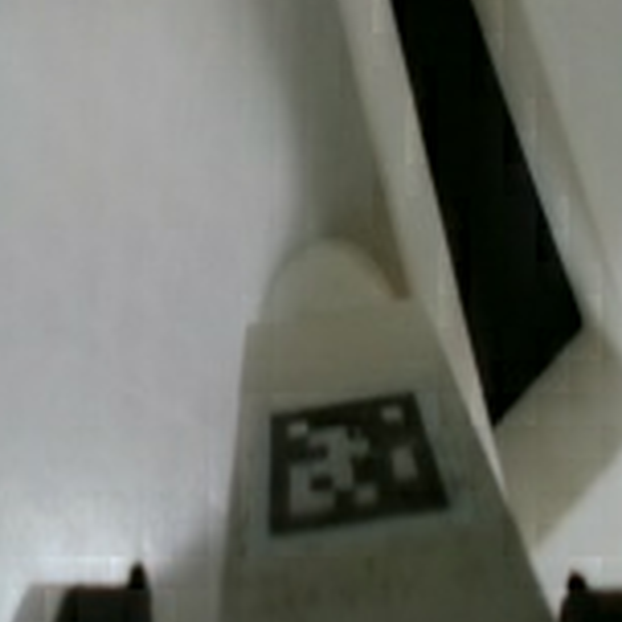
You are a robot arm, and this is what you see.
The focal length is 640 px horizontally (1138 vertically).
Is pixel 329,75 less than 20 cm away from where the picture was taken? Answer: yes
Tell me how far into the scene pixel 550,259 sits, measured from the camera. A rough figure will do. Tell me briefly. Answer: Roughly 13 cm.
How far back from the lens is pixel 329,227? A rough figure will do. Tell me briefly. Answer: Maybe 12 cm.
